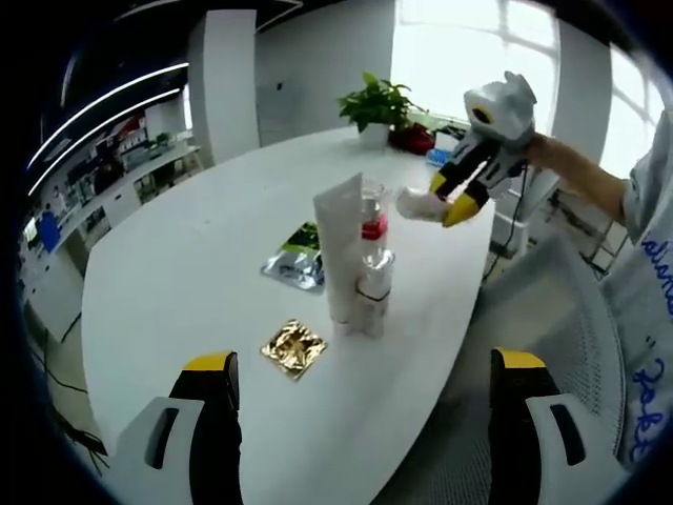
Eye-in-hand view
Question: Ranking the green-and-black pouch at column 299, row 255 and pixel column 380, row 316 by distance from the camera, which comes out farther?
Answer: Of the green-and-black pouch at column 299, row 255 and pixel column 380, row 316, the more remote from the camera is the green-and-black pouch at column 299, row 255.

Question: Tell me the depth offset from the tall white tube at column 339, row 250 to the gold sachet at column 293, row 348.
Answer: Measured from the camera, the gold sachet at column 293, row 348 sits behind the tall white tube at column 339, row 250 by 73 mm.

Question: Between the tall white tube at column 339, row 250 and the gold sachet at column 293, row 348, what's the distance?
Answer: The segment joining the tall white tube at column 339, row 250 and the gold sachet at column 293, row 348 has a length of 151 mm.

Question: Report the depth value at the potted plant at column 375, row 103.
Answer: The distance from the camera to the potted plant at column 375, row 103 is 830 mm.

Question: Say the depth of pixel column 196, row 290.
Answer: Judging by eye, pixel column 196, row 290 is 306 mm from the camera.

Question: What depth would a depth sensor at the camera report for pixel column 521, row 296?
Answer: The camera depth at pixel column 521, row 296 is 237 mm.

